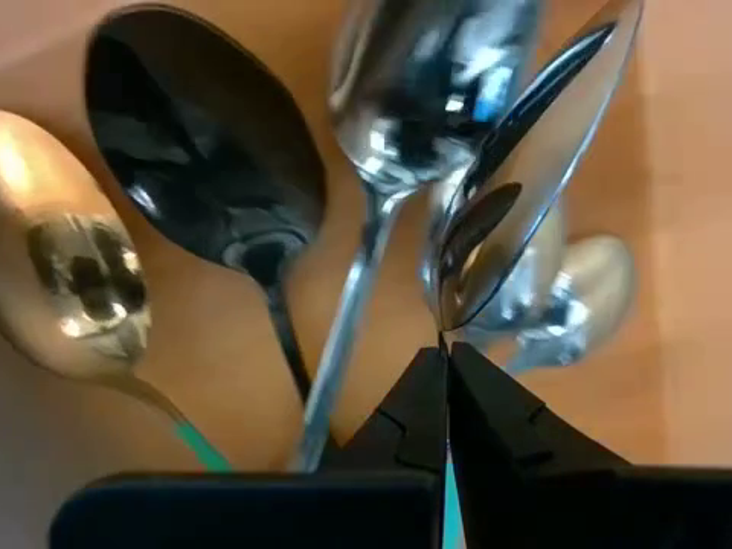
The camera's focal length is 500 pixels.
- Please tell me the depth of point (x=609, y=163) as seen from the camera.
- 128 mm.
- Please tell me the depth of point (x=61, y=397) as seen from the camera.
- 159 mm.
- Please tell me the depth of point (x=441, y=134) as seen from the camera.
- 106 mm.
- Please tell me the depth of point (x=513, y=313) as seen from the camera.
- 130 mm.
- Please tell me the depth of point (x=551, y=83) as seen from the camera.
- 96 mm.
